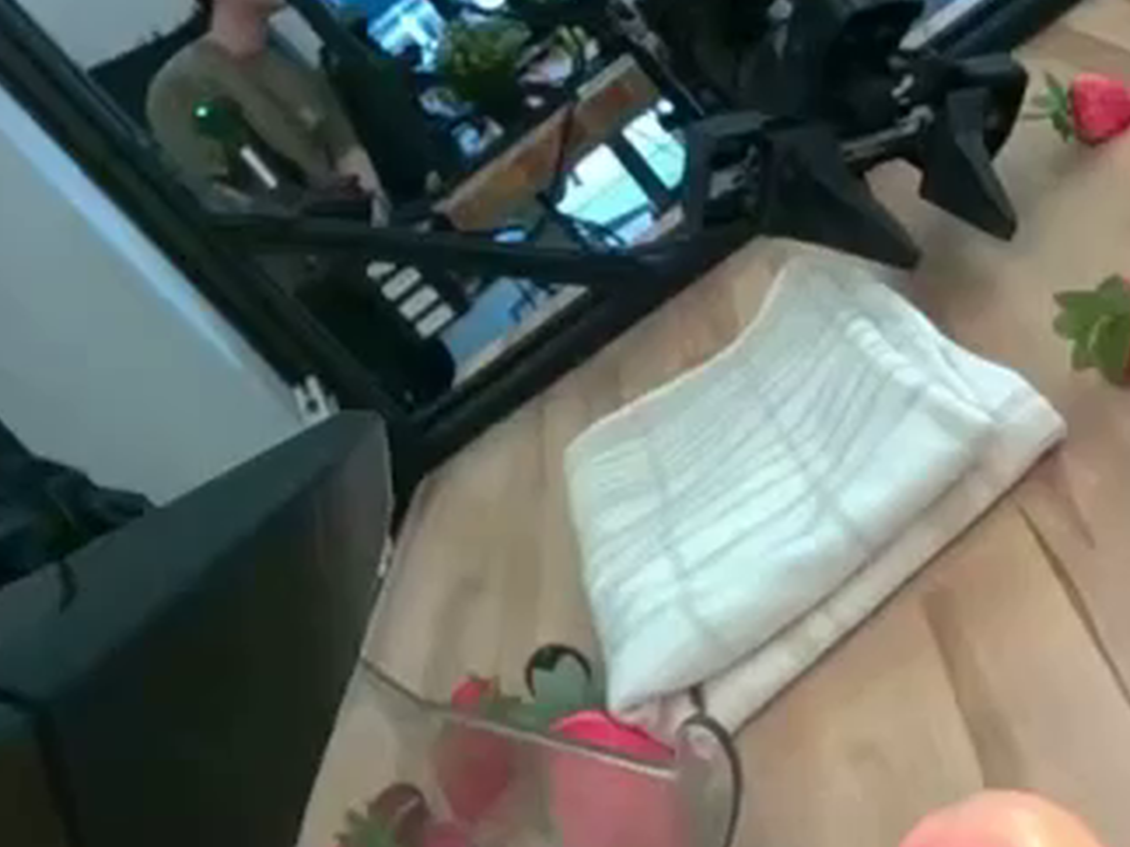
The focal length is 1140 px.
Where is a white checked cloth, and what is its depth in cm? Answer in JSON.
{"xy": [778, 484], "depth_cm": 44.3}
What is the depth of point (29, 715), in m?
0.06
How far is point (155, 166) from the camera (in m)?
0.74
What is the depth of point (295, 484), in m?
0.09
